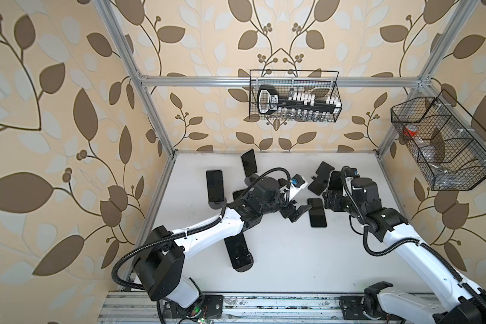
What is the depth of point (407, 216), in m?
1.032
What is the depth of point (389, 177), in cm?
117.8
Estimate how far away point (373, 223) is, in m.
0.559
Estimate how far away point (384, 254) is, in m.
0.498
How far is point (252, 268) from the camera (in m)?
0.840
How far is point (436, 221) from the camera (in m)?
0.877
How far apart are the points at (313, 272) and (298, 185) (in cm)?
38.5
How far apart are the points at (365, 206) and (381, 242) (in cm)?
9.6
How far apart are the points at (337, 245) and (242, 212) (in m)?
0.505
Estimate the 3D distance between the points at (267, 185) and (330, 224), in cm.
48.0
